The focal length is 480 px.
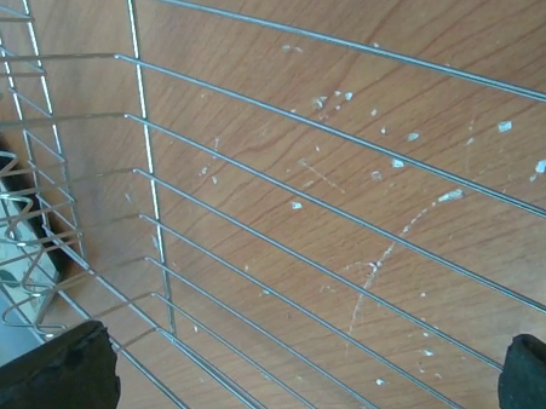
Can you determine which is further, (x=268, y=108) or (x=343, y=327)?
(x=343, y=327)

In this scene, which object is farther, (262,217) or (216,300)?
(216,300)

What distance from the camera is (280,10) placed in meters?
0.20

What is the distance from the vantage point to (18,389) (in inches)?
2.80

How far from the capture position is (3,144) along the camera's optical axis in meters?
0.48

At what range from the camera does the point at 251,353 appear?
31.8 centimetres

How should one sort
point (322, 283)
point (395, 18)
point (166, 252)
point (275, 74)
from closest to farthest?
point (395, 18) < point (275, 74) < point (322, 283) < point (166, 252)

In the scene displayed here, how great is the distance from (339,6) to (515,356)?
14.0 cm

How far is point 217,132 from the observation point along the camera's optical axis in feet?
0.83

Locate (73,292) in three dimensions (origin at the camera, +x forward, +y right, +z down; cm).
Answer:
(51.3, -20.8, 9.1)

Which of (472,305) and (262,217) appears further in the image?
(262,217)

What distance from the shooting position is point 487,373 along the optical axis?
0.20m

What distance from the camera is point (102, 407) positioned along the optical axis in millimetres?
93

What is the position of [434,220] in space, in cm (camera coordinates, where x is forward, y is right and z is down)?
(18.6, 6.4, 0.7)

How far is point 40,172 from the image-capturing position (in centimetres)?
43.5

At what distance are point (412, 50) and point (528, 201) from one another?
2.63 inches

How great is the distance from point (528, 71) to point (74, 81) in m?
0.30

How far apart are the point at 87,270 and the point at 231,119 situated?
0.28 metres

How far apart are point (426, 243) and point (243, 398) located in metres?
0.20

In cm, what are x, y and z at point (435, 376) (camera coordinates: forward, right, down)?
(21.7, 7.5, 8.0)

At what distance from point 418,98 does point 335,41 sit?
0.130ft

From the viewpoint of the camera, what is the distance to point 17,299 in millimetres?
602

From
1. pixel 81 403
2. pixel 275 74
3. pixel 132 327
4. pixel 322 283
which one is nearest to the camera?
pixel 81 403
